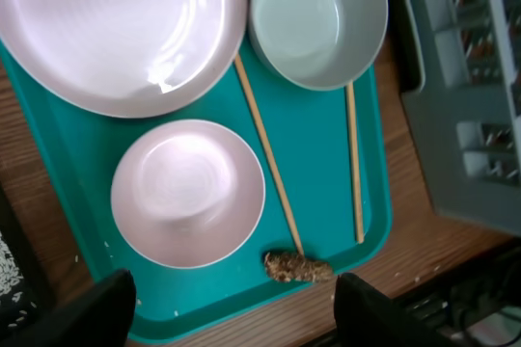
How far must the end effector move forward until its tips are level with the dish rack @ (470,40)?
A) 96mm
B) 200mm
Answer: B
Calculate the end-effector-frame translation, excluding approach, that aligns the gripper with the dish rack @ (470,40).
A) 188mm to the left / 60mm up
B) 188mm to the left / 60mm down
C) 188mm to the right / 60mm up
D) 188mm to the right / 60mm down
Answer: C
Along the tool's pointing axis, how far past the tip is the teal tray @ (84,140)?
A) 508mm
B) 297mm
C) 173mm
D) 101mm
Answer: C
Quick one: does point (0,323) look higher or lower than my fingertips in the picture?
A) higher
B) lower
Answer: B
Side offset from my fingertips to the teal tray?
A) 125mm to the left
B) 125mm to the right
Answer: A
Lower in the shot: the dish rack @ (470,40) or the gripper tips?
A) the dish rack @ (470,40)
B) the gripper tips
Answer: B
